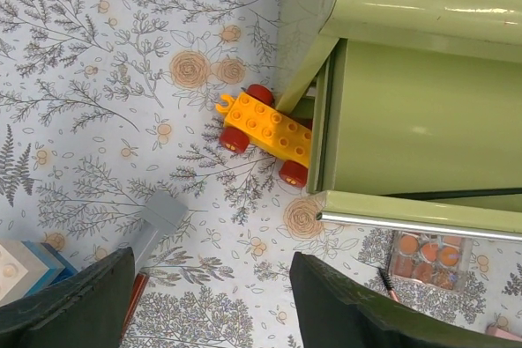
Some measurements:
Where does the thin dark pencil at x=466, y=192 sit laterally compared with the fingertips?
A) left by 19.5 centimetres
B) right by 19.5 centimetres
B) right by 19.5 centimetres
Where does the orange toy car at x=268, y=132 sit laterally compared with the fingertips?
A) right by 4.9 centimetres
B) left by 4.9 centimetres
A) right by 4.9 centimetres
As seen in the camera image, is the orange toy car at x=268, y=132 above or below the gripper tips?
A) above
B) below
A) above
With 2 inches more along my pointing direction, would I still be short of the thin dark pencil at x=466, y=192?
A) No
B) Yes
B) Yes
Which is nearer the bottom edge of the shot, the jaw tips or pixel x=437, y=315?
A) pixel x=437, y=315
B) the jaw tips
A) pixel x=437, y=315
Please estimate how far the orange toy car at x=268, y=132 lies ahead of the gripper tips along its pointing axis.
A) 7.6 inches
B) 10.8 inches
A) 7.6 inches
